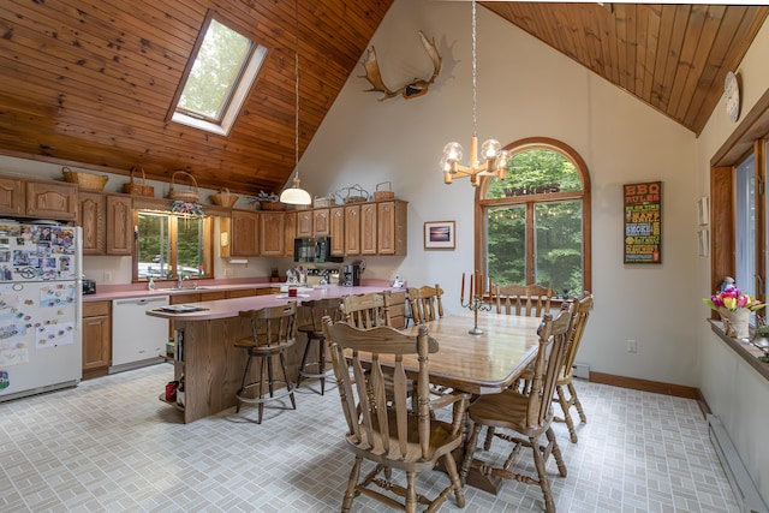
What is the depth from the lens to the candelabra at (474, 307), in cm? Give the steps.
Opposite edges: (470, 291), (482, 334)
Actual span parallel to the image plane ≈ 31.6 cm
Span in pixels = √((482 − 470)² + (334 − 291)²) = 45 px
Focal length ≈ 380 px
Depth = focal length × actual span / span in pixels = 380 × 31.6 / 45 = 266.8 cm
